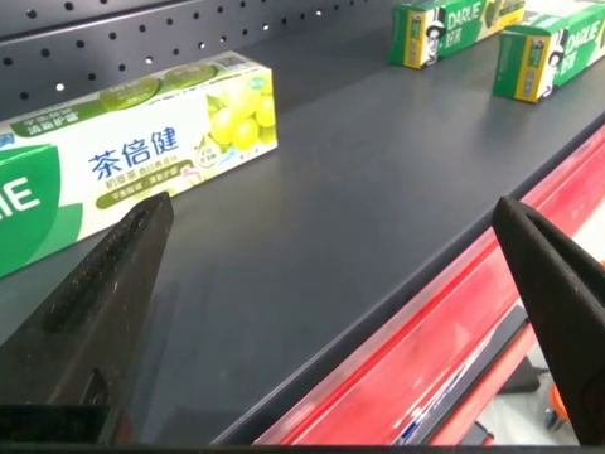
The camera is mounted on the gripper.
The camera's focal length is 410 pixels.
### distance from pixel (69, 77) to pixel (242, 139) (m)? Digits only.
0.171

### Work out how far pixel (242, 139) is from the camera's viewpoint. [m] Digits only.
0.241

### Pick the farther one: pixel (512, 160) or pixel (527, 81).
pixel (527, 81)

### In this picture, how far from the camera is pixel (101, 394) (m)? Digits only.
0.081

